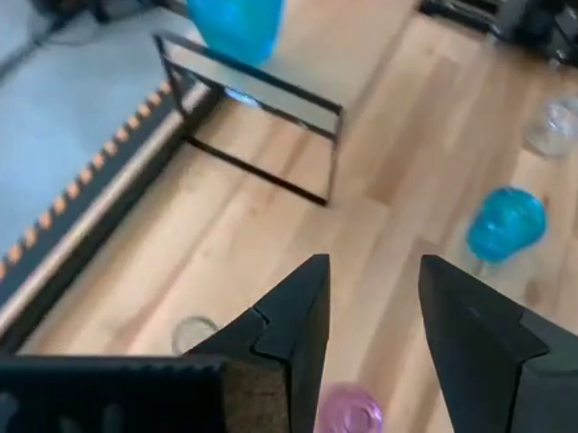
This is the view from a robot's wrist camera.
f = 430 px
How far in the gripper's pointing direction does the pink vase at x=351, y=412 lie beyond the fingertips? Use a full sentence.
The remaining forward travel before the fingers are even with the pink vase at x=351, y=412 is 23.0 centimetres.

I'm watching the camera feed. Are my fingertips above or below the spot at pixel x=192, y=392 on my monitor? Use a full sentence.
The fingertips appear above the spot at pixel x=192, y=392 in the photo.

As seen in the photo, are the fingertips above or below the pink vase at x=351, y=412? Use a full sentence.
The fingertips appear above the pink vase at x=351, y=412 in the photo.

